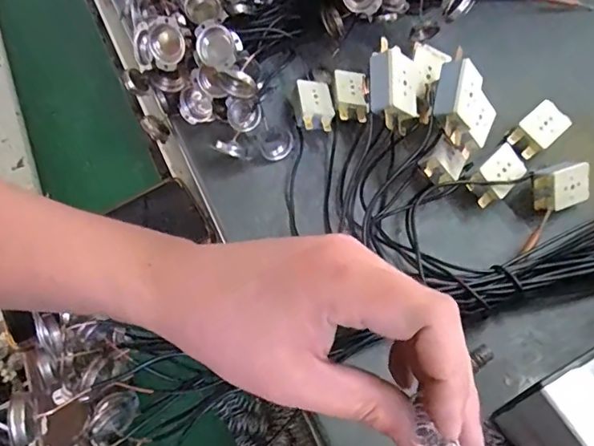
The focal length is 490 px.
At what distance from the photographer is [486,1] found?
0.476 m

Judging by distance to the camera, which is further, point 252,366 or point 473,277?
point 473,277

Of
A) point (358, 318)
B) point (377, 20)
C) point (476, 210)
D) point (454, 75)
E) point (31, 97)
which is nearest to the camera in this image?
point (358, 318)

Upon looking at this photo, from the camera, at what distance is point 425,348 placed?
16.5 cm

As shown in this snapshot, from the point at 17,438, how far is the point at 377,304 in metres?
0.193

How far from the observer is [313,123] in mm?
391

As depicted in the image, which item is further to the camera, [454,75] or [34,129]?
[34,129]

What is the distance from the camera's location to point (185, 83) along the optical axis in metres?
0.390

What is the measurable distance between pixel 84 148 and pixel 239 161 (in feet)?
1.248

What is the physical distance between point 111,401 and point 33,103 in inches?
20.26

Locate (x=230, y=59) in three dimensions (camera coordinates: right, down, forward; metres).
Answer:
(-0.047, -0.114, 0.346)

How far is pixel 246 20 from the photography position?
42.3cm

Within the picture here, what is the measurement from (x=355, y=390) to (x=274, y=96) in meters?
0.306

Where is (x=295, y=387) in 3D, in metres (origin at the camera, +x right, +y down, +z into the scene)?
(-0.001, 0.062, 0.186)

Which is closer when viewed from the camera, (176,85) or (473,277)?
(473,277)

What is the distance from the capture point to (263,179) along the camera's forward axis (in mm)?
404

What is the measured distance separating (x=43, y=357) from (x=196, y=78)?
8.43 inches

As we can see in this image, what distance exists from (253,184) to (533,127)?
0.721ft

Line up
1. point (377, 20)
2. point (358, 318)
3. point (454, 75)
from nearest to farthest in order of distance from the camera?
point (358, 318) → point (454, 75) → point (377, 20)

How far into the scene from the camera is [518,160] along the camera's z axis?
36.4 cm

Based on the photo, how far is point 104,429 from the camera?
0.303m

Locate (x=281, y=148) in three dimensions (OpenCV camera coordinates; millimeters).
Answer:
(-12, -61, 404)

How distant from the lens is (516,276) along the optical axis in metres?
0.311
